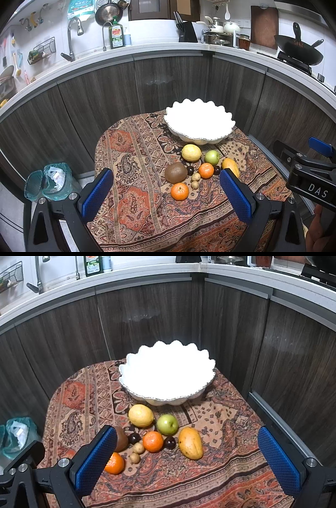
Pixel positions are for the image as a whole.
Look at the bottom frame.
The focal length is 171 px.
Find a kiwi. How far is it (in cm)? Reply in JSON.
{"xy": [122, 439], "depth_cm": 33.6}
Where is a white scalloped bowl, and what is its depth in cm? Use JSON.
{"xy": [167, 376], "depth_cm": 55.3}
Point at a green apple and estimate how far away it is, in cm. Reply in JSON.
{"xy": [167, 425], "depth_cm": 36.9}
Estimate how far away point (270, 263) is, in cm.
74.3
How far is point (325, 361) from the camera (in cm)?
27.7
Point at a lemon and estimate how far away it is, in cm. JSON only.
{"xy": [141, 415], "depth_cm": 38.1}
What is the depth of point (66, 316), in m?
0.52
